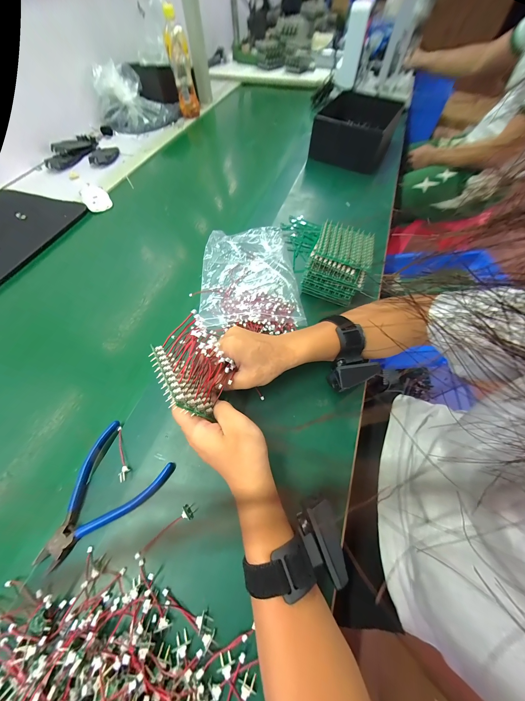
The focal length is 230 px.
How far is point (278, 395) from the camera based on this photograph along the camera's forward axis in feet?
1.048

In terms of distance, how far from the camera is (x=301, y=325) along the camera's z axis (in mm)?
377

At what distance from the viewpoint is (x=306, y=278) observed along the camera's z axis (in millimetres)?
381

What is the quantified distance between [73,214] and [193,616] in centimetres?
76.6

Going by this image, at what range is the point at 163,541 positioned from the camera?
0.243m

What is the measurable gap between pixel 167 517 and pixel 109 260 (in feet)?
2.038

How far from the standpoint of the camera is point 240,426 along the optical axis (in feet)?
0.743

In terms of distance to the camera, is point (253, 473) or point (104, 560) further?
point (104, 560)

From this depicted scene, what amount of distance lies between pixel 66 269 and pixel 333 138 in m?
0.810

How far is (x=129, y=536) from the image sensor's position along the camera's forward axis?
24.3 cm

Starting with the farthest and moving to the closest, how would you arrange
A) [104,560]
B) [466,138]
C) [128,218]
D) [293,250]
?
[466,138] > [128,218] > [293,250] > [104,560]

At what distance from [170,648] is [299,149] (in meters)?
1.109

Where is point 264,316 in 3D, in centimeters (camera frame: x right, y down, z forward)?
(0.4, -5.5, 36.3)

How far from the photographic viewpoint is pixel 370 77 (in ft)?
3.317

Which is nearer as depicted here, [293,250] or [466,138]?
[293,250]

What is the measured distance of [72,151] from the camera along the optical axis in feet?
2.250

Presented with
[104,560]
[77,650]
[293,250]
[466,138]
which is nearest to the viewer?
[77,650]

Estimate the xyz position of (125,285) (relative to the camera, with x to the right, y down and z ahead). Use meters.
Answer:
(-0.385, -0.182, 0.634)

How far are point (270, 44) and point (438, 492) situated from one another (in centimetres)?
179.7

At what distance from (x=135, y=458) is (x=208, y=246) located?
0.381 m

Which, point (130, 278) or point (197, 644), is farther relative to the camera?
point (130, 278)

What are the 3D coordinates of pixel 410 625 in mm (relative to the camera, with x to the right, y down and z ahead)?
(217, 403, 332)

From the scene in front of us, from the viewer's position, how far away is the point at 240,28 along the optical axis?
1060mm
